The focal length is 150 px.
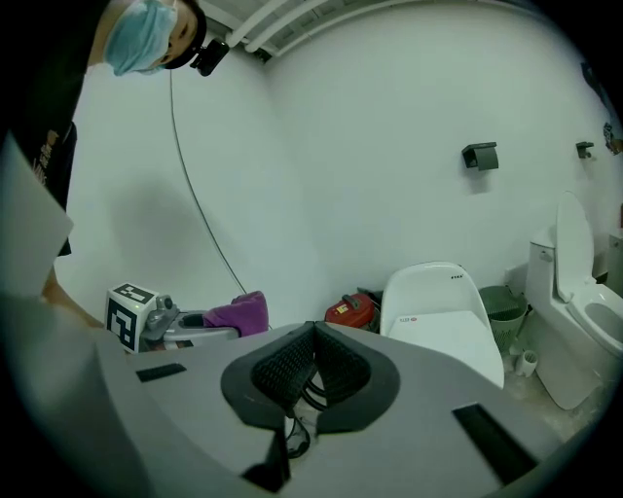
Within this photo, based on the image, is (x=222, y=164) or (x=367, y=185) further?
(x=367, y=185)

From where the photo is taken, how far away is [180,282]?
37.8 cm

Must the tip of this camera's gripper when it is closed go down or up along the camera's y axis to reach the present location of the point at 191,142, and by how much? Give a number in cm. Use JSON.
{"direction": "up", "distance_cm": 49.5}

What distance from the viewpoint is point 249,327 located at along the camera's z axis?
0.614ft

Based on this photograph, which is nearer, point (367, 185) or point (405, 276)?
point (405, 276)

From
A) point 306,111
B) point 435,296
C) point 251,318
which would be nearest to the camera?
point 251,318

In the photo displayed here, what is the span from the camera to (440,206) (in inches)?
25.34

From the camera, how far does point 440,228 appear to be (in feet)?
2.20

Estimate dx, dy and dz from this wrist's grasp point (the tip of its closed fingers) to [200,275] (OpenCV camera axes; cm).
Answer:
(-38.6, 4.9, 33.1)

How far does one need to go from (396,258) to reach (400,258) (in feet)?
0.08

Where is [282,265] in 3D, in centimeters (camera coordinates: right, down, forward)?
(-16.1, 10.0, 78.5)

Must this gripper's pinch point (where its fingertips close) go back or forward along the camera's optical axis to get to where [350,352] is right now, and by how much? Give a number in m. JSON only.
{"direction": "back", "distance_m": 0.042}

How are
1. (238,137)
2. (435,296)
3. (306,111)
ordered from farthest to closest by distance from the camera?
1. (306,111)
2. (238,137)
3. (435,296)

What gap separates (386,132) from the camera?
2.203 feet

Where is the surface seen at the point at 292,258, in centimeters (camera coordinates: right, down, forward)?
(-11.7, 6.8, 86.0)

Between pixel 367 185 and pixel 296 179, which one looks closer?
pixel 367 185

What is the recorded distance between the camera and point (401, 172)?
70.4 cm

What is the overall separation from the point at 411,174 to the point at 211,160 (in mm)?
1007

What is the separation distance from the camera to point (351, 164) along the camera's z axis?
826 mm

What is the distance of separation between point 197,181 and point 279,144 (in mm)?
713

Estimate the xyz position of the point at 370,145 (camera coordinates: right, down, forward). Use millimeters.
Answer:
(344, -603, 739)

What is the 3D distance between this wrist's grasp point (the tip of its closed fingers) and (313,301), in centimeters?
91.1

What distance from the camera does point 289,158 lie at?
39.56 inches

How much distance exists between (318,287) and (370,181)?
2.573ft

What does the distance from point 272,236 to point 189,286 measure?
0.45m

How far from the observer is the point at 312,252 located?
105.0 centimetres

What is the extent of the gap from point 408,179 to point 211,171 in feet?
3.23
